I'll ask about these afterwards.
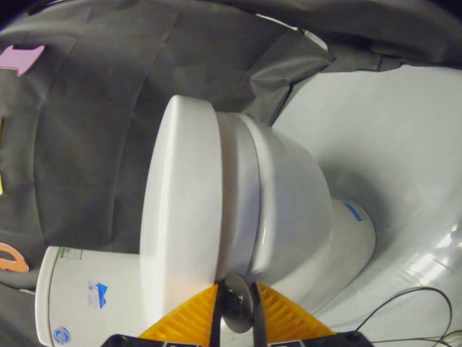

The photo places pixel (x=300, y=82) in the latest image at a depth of 83 centimeters.
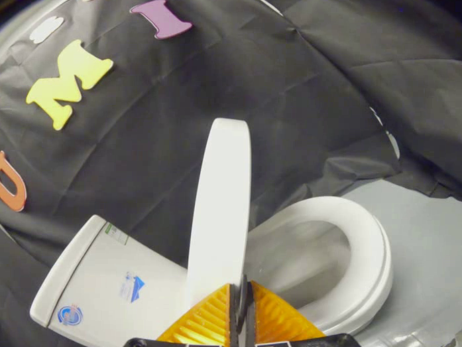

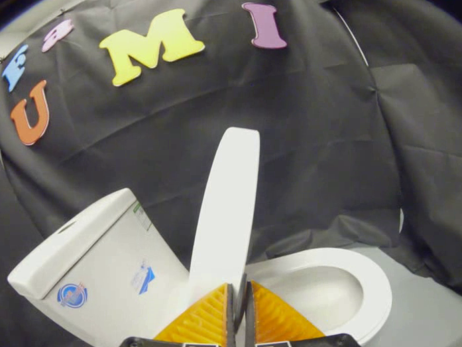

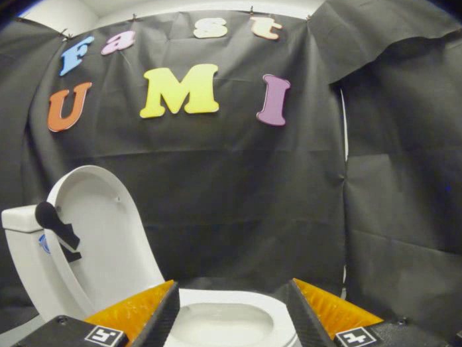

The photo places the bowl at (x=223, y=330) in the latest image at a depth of 41 centimeters.
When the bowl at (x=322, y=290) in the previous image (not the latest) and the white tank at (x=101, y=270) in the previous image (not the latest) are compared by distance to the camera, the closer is the white tank.
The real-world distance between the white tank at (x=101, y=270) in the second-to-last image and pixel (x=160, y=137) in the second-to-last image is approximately 68 centimeters.
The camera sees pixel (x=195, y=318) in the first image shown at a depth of 9 centimeters.
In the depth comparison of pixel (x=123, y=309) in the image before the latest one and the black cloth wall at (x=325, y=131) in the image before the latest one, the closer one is pixel (x=123, y=309) in the image before the latest one.
